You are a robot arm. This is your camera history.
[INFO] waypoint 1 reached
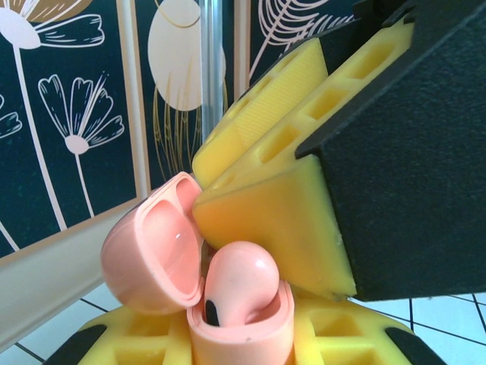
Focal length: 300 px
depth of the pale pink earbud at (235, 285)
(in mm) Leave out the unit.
58
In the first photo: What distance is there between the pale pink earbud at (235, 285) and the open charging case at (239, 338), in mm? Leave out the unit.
10
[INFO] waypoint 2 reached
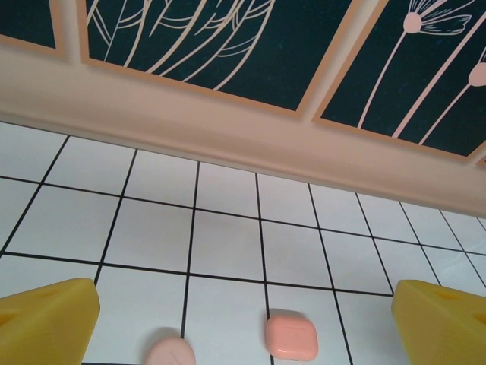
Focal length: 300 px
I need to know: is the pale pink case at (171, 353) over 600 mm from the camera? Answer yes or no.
No.
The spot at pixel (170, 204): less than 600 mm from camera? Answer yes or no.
Yes.
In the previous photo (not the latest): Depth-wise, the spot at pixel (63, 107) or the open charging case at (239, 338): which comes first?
open charging case at (239, 338)
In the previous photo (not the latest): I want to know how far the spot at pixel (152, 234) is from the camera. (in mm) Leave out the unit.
63
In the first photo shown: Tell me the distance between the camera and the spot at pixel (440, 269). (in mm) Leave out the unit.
60
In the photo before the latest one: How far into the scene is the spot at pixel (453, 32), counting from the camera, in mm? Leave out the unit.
44
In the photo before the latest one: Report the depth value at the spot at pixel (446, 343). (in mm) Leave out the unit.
424
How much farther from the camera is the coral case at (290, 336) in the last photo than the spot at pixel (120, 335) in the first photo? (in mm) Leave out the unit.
269
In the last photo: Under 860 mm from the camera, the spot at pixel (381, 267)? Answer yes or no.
Yes.
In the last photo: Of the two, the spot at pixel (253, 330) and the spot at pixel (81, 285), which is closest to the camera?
spot at pixel (81, 285)
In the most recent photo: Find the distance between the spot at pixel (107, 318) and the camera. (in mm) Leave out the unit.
305
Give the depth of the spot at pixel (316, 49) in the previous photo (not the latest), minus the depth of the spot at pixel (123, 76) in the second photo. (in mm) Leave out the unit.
-323
